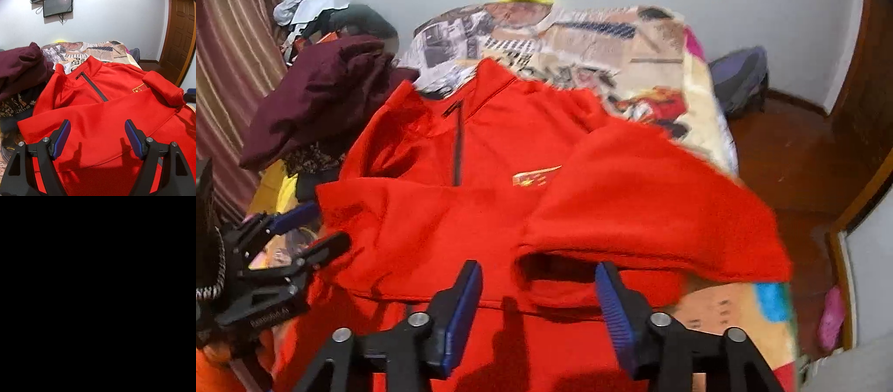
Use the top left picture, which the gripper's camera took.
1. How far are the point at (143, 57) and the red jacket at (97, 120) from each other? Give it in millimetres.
It comes to 1937mm.
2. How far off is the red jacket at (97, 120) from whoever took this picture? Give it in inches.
It's roughly 8.1in from the lens.
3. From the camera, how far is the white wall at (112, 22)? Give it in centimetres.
It's 103.0cm away.
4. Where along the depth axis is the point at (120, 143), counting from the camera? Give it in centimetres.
It's about 15.5cm away.
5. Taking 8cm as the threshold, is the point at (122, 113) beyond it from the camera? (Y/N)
Y
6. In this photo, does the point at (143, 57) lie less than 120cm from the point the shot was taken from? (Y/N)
N
